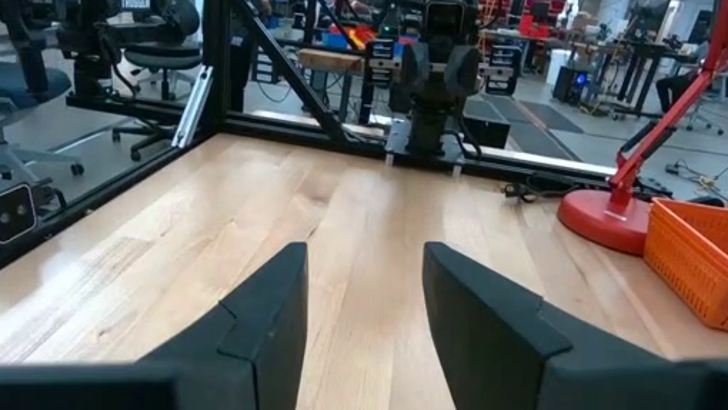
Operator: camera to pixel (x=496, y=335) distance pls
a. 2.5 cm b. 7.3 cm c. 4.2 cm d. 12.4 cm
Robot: b. 7.3 cm
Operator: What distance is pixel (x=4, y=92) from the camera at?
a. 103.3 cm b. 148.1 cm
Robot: b. 148.1 cm
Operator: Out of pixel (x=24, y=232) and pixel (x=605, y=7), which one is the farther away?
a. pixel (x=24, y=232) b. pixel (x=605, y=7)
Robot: b. pixel (x=605, y=7)
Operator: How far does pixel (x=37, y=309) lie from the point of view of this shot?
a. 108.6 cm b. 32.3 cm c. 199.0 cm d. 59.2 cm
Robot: b. 32.3 cm
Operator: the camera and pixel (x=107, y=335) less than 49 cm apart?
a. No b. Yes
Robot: b. Yes
